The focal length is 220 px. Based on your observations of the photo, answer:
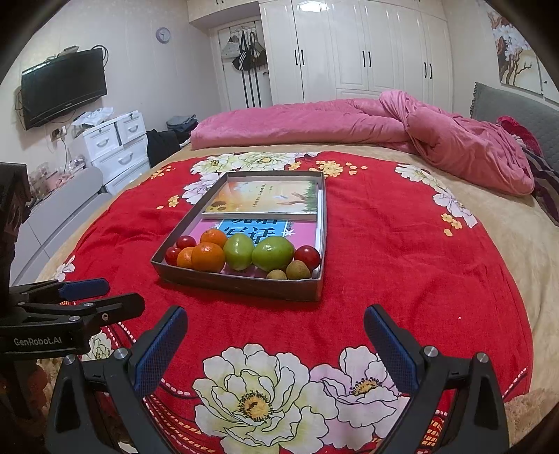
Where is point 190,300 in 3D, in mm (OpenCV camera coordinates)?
(-108, 70, 245)

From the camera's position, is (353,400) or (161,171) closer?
(353,400)

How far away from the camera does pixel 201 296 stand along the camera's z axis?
0.250 m

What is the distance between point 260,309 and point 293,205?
201mm

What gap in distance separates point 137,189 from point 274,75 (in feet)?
8.101

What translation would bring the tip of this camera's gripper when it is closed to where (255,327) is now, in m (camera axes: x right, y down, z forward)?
(-0.024, 0.052, 0.085)

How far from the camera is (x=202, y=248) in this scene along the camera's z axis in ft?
0.780

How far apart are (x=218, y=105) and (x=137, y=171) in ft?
7.483

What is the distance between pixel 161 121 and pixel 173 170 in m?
1.919

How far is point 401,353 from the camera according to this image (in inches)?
2.61

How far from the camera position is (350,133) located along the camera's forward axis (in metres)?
0.685

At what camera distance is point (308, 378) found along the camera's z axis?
164 mm

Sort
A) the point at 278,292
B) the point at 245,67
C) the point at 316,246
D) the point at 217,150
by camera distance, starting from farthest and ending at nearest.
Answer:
the point at 245,67 → the point at 217,150 → the point at 316,246 → the point at 278,292

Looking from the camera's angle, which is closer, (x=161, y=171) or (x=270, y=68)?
(x=161, y=171)

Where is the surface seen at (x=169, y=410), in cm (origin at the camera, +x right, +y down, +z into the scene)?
(-10.6, 16.4, 14.5)

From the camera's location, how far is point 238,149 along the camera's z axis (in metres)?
0.752

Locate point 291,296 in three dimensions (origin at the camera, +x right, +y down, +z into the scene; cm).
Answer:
(1.6, 5.7, 23.1)

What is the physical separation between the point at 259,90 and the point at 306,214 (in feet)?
10.907

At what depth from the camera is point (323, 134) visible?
2.318ft

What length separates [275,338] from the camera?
0.203m

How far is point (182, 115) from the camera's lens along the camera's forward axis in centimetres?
213.1

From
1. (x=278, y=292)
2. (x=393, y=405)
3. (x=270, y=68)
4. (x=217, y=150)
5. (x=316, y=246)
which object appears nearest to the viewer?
(x=393, y=405)

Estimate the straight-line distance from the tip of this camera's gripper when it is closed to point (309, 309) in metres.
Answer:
0.105

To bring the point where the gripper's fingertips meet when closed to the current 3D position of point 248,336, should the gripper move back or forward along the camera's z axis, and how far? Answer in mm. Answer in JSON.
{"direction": "forward", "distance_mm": 77}

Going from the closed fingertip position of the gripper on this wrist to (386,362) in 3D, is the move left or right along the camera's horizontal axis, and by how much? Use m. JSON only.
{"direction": "right", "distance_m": 0.049}

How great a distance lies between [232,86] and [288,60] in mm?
1218

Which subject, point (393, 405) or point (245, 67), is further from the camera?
point (245, 67)
